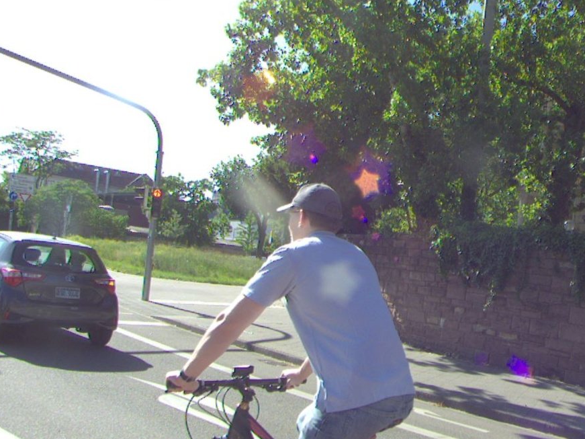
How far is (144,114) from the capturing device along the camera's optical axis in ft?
65.6

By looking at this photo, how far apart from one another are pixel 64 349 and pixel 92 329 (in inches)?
18.5

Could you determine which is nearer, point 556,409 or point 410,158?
point 556,409

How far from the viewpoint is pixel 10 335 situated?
35.5ft

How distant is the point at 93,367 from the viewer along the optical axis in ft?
29.2

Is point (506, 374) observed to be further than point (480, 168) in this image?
No

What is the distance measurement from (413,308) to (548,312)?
9929 mm

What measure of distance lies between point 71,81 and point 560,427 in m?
15.0

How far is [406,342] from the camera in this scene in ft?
7.10

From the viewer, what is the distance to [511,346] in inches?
465

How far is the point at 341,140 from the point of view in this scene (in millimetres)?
20264

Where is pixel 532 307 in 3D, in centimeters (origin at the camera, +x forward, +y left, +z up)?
(1145, -436, -152)

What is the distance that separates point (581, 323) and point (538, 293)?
3.41 feet

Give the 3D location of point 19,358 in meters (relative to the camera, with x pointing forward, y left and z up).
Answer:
(8.95, 3.35, -1.71)

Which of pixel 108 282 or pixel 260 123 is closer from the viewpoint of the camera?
pixel 108 282

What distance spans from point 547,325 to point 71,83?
520 inches

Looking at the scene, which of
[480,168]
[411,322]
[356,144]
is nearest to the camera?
[411,322]

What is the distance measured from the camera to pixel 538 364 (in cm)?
1122

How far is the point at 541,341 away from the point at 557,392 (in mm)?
1504

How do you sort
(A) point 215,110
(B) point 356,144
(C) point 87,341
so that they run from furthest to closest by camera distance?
1. (B) point 356,144
2. (A) point 215,110
3. (C) point 87,341

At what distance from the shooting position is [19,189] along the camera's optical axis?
5480 centimetres

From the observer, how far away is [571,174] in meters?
16.3

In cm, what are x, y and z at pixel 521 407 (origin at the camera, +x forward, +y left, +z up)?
(850, -311, -246)
